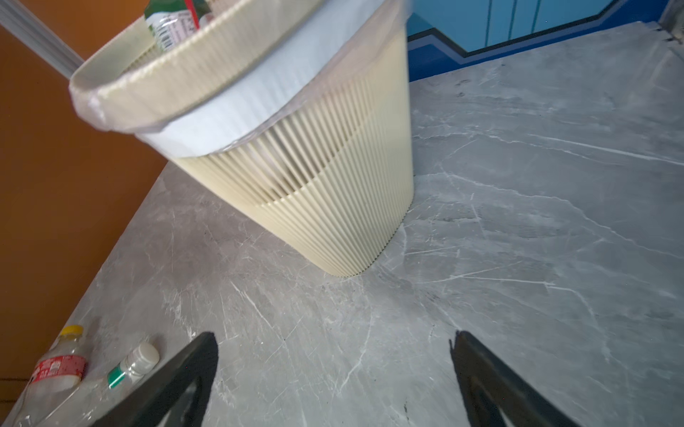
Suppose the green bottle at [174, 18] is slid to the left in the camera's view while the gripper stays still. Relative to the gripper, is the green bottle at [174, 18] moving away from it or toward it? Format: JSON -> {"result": "away from it"}
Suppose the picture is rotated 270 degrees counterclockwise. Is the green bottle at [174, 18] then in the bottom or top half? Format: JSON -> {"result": "top"}
